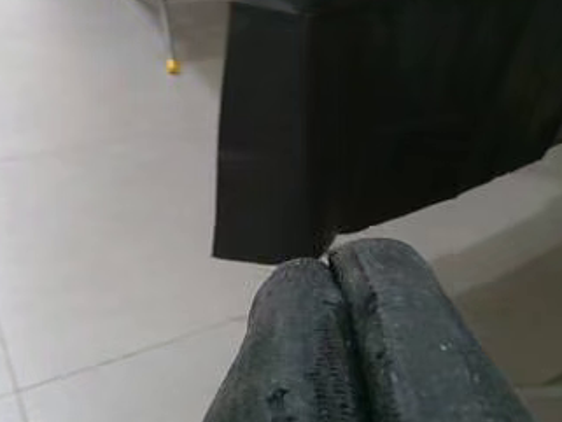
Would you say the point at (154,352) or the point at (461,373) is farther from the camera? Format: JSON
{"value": "point at (154,352)"}
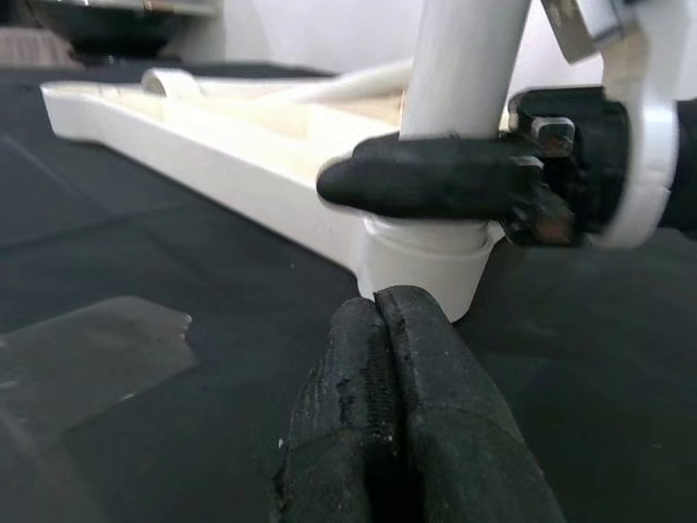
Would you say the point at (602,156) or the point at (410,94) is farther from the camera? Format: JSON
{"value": "point at (410,94)"}
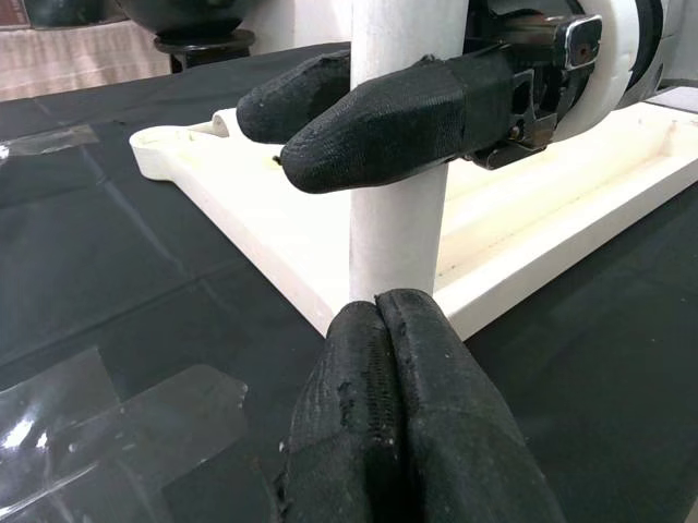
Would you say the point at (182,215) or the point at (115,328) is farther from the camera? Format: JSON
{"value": "point at (182,215)"}
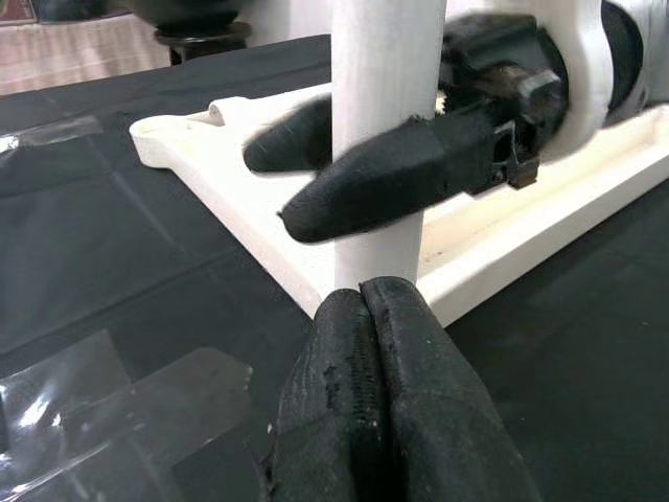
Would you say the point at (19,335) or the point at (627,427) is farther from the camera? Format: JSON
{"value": "point at (19,335)"}
